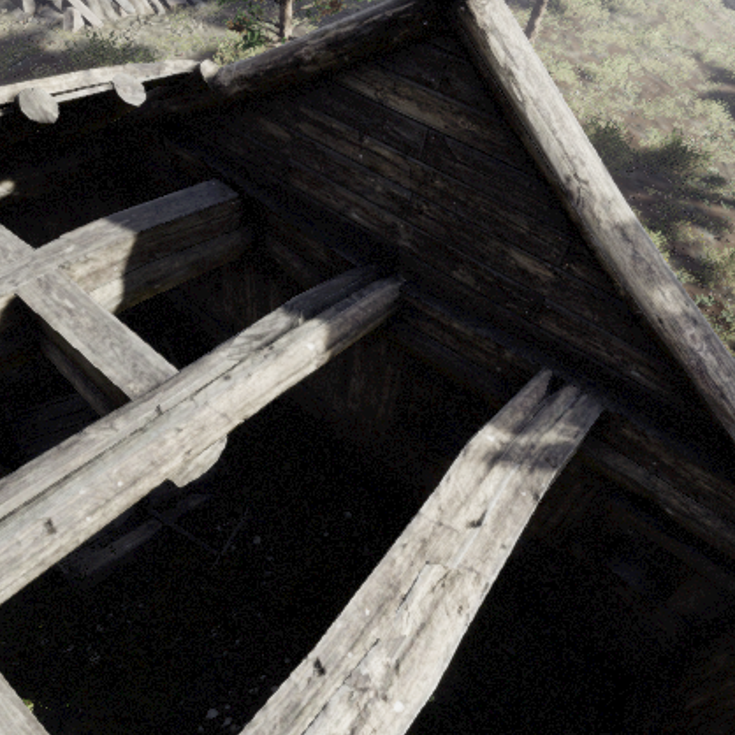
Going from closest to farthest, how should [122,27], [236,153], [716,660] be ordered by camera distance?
[716,660] → [236,153] → [122,27]

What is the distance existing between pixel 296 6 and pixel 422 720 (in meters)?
18.5

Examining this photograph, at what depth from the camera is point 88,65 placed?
45.6 feet

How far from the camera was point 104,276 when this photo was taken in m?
5.33

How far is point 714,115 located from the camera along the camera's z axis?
1714cm

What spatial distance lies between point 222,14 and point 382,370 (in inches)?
598

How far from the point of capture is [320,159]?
5484 mm

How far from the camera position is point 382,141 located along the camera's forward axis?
16.2 ft

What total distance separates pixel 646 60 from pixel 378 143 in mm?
18843

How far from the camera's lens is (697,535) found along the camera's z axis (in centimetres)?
485

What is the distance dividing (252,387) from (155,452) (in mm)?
821

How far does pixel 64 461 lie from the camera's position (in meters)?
3.73

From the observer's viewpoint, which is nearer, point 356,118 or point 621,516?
point 356,118

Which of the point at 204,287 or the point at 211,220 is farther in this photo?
the point at 204,287

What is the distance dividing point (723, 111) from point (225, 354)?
20.3m

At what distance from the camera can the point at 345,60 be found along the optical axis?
184 inches

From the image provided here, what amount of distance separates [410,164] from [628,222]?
195 cm

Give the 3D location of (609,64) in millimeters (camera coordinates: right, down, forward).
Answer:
(8025, -10065, 17329)

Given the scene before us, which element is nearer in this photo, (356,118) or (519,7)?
(356,118)

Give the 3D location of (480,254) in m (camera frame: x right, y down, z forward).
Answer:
(1.02, -1.03, 4.88)

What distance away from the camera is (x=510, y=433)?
426cm

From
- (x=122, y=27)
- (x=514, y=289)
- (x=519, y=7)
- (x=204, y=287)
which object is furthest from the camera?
(x=519, y=7)

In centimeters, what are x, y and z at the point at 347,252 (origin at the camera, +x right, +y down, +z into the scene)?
(-19, -121, 573)
